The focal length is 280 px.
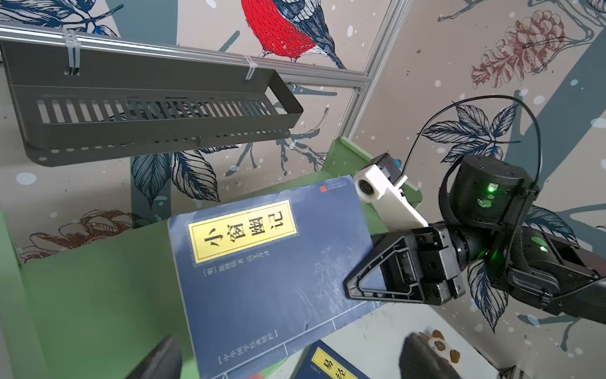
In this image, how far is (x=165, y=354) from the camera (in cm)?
8.2

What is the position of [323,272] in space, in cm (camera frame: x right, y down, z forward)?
(1.8, 7.1, 25.8)

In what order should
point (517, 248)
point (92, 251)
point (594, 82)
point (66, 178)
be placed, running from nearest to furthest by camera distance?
1. point (92, 251)
2. point (517, 248)
3. point (66, 178)
4. point (594, 82)

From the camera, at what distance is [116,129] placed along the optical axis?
310 mm

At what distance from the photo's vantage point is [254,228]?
237 millimetres

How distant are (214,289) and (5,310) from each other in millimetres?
123

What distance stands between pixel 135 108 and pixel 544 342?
98.6 cm

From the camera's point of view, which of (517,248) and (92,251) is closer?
(92,251)

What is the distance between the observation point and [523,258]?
1.017ft

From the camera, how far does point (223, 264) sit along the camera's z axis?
0.721 feet

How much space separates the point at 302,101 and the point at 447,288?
60.0 centimetres

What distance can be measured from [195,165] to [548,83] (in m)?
0.771

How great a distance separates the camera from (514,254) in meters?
0.312

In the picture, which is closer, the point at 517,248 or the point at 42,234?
the point at 517,248

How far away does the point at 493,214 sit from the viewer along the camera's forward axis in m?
0.305

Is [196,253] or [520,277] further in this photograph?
[520,277]

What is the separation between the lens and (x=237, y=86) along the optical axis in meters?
0.538

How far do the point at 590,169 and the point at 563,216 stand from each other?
0.330ft

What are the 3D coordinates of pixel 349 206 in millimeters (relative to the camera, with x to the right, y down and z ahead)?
(47, 17, 290)

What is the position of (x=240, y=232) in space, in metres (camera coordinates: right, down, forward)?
(-0.053, 0.034, 0.232)

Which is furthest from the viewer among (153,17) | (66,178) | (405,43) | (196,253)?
(405,43)

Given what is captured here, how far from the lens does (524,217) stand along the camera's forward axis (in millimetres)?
305

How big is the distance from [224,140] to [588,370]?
908 millimetres
